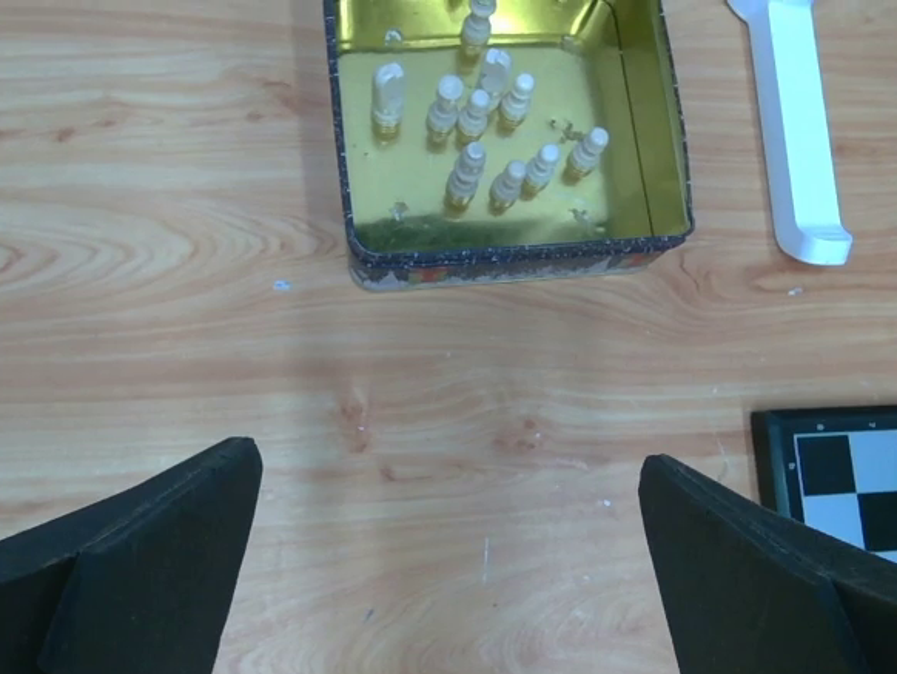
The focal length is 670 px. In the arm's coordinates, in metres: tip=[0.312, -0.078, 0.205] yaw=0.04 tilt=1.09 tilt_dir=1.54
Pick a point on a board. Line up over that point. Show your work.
Board: pixel (888, 474)
Where the gripper would land: (399, 491)
Offset right in the picture: about 0.265 m
Offset up in the picture: about 0.012 m
Picture right, in the arm's axes = (cos(yaw), sin(yaw)) = (cos(0.04), sin(0.04)) = (0.999, 0.040)
Picture up, in the arm's axes = (-sin(yaw), cos(yaw)) = (-0.040, 0.999)
Move = offset right * picture right + offset up * picture up = 0.265 * (0.999, 0.040) + 0.012 * (-0.040, 0.999) = (0.264, 0.023) m
Goal = tip + move = (0.312, -0.078) + (0.264, 0.023) = (0.576, -0.055) m
Length of the move = sqrt(0.264^2 + 0.023^2) = 0.265 m
Lined up before moving (within 0.02 m)? 0.265 >= 0.02, so no
